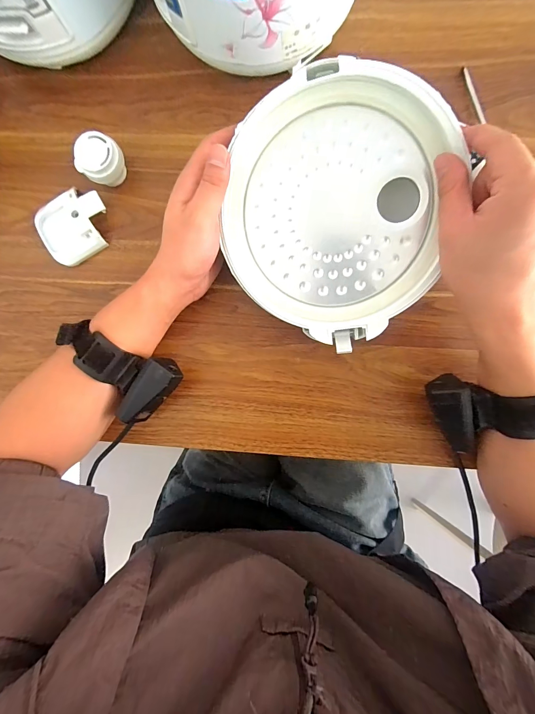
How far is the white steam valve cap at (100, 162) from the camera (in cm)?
33.0
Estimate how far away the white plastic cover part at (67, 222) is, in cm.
34.2
